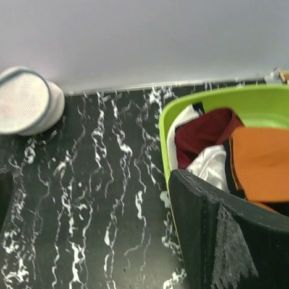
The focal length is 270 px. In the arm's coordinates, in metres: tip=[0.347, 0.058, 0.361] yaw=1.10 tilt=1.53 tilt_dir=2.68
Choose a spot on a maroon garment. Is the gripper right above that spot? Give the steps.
Maroon garment: pixel (207, 131)
Going straight down, the gripper lands at: (140, 283)
Offset right in the picture ≈ 0.137 m
Offset up in the picture ≈ 0.202 m
Picture right, in the arm's axes = (cos(yaw), sin(yaw)) = (cos(1.10), sin(1.10)) = (0.454, 0.891)
Picture up, in the arm's axes = (-sin(yaw), cos(yaw)) = (-0.891, 0.454)
Move = offset right · picture right + offset up · picture up = 0.137 · (0.454, 0.891) + 0.202 · (-0.891, 0.454) = (-0.118, 0.214) m
Goal = tip + move = (0.347, 0.058) + (-0.118, 0.214) = (0.229, 0.272) m
Distance to move = √((-0.118)² + 0.214²) = 0.244 m
Lined up (within 0.02 m)? 0.244 ≥ 0.02, so no
